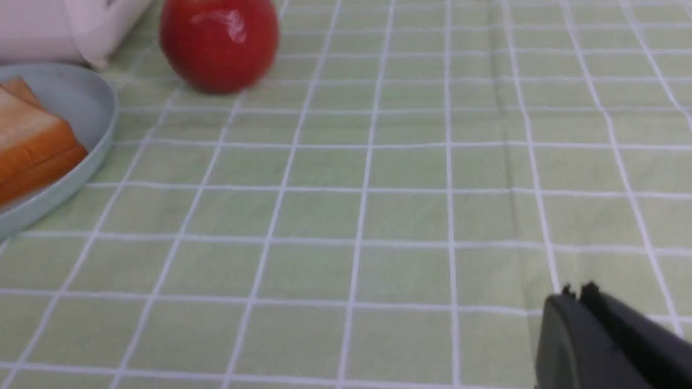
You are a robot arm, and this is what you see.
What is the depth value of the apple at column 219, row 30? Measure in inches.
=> 14 in.
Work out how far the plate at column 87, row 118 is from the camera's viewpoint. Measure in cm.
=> 39 cm.
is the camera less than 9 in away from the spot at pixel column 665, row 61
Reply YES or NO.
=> NO.
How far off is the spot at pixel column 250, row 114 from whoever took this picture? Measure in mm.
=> 390 mm.
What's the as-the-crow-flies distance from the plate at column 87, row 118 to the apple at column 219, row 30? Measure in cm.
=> 11 cm.
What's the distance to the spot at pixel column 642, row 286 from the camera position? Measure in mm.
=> 264 mm.
